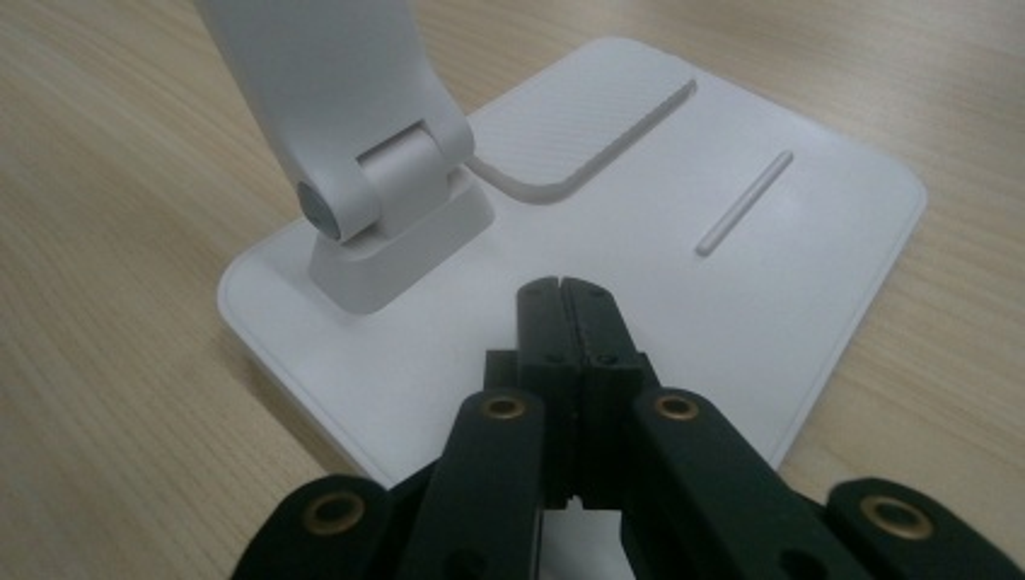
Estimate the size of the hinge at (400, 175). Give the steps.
Real span ≈ 1.8 cm
Edges: (382, 145), (424, 213)
Span in pixels = √((424 − 382)² + (213 − 145)²) = 80 px
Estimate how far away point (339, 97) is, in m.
0.101
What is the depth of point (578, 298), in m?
0.095
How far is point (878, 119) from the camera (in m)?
0.201
